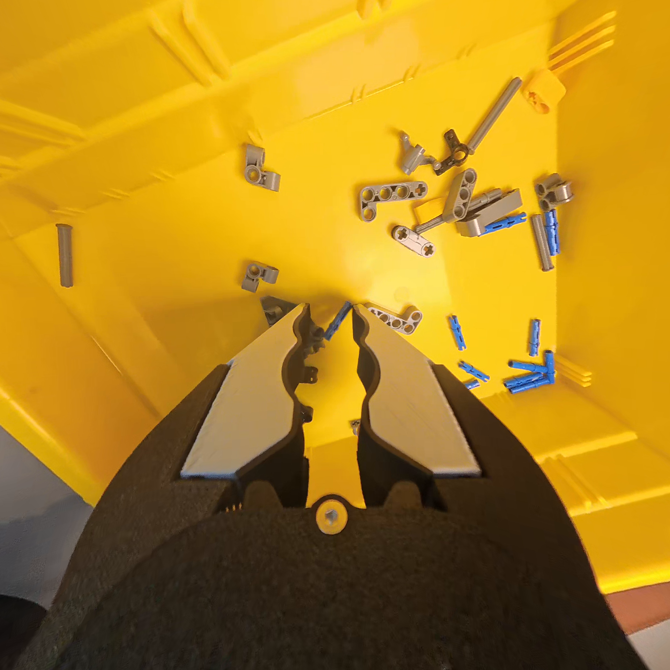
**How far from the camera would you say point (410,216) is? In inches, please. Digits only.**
5.6

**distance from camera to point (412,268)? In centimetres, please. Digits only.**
15.2

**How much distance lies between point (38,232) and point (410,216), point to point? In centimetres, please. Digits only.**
18.1

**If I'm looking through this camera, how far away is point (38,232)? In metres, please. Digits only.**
0.135

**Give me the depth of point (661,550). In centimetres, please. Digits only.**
11.0

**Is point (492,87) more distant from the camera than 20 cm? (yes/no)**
no

